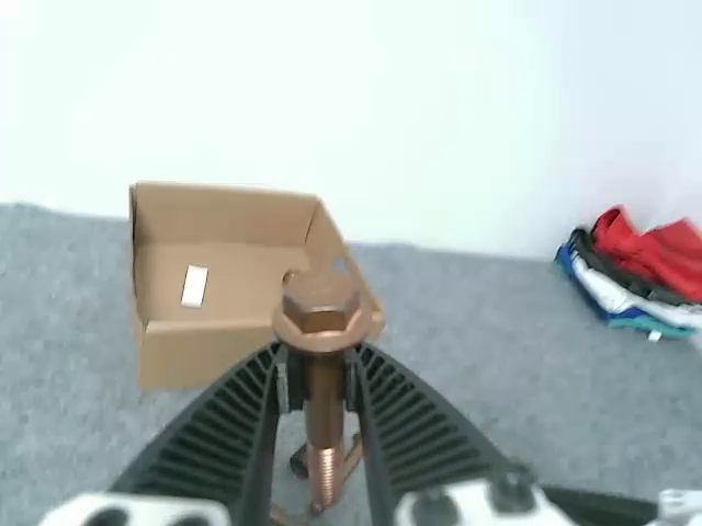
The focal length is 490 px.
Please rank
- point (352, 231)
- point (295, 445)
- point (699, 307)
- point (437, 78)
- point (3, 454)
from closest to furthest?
point (3, 454) < point (295, 445) < point (437, 78) < point (352, 231) < point (699, 307)

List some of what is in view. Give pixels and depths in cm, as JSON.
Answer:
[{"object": "copper bolt", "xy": [316, 330], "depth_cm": 10.4}]

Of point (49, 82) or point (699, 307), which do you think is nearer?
point (49, 82)

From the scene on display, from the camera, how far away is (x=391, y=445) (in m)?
0.089

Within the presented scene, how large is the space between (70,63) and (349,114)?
0.831ft

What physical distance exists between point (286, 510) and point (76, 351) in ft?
0.638

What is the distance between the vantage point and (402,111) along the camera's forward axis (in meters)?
0.525

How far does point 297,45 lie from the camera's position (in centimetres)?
45.8

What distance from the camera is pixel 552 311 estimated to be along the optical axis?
63.4cm

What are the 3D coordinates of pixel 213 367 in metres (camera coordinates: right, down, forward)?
(-0.102, 0.079, 0.372)

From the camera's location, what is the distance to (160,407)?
35.9 centimetres

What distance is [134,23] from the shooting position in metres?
0.413

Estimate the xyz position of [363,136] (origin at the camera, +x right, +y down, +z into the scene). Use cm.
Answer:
(1.5, -13.6, 53.1)

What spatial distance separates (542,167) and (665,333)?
281mm

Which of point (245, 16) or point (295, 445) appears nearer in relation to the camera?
point (295, 445)

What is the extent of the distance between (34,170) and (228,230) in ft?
0.602

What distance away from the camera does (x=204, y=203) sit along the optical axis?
0.486 meters

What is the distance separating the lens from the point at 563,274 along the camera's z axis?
72.3 centimetres
